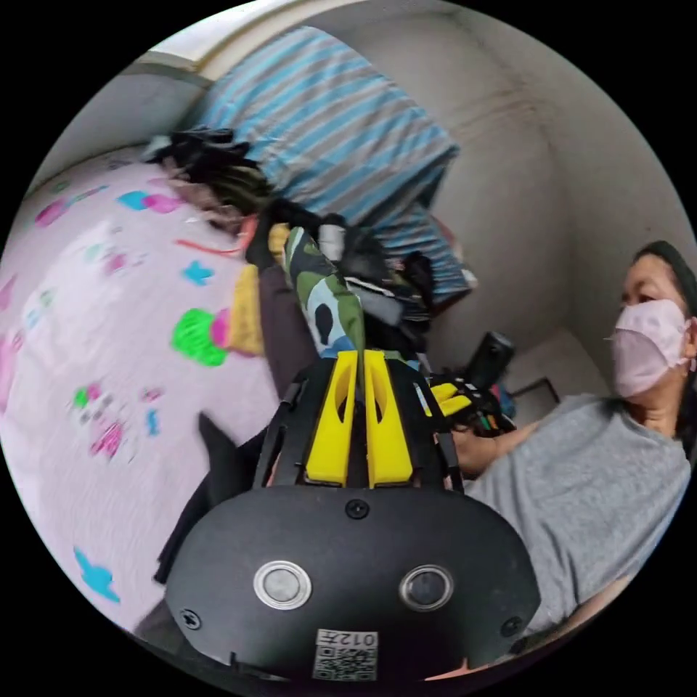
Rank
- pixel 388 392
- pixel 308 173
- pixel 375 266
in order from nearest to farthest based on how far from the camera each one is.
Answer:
pixel 388 392 → pixel 308 173 → pixel 375 266

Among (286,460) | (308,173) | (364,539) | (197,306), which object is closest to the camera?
(364,539)

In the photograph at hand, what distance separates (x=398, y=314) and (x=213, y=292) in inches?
37.71

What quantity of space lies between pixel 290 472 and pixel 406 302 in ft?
4.591

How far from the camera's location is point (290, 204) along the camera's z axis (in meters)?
0.884

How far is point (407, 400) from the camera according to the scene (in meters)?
0.088

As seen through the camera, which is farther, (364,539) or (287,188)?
(287,188)

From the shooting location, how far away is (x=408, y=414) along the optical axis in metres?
0.082

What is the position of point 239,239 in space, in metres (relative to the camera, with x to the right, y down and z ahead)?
(-0.431, -0.448, 0.653)

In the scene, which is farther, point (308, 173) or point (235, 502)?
point (308, 173)

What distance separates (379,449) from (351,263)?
1121mm

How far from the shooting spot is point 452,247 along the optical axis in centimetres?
129.8

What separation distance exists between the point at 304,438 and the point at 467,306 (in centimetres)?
228.1

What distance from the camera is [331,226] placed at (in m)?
0.972

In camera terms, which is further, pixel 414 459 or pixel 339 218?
pixel 339 218

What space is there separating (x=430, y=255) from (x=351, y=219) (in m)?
0.637

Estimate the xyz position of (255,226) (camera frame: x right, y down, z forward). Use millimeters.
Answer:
(-371, -495, 653)

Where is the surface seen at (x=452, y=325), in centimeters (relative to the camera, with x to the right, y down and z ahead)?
(111.4, -31.8, 206.9)

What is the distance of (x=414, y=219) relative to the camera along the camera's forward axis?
1.101 metres

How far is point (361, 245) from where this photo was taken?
3.487ft

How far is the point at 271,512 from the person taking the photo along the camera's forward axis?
0.044 metres

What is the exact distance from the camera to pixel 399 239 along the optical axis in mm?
1204

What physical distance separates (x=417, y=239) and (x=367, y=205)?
0.445 metres
